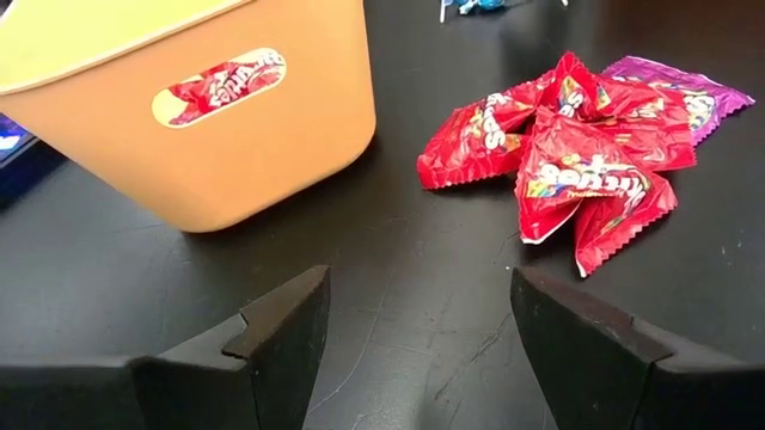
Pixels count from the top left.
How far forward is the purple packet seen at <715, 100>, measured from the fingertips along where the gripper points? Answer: 129 mm in the pointing direction.
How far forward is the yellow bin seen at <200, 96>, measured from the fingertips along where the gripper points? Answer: 83 mm in the pointing direction.
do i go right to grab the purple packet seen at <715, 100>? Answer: Yes
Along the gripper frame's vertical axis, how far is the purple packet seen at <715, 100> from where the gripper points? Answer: Move 44 mm up.
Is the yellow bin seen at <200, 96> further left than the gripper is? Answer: Yes
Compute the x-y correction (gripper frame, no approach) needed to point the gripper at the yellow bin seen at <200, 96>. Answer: Go 93 mm left and 48 mm up.
